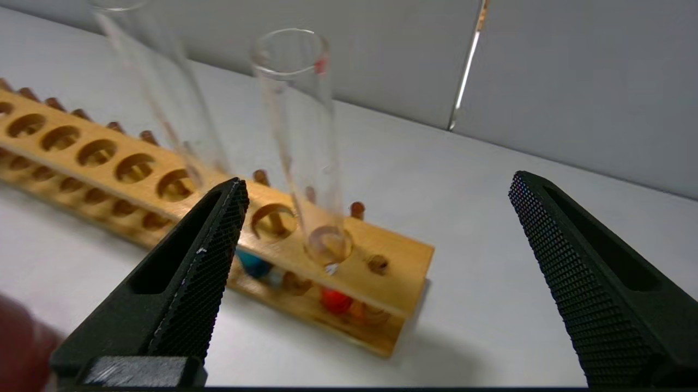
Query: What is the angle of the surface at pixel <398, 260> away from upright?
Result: About 86°.
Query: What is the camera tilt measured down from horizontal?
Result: About 51°.
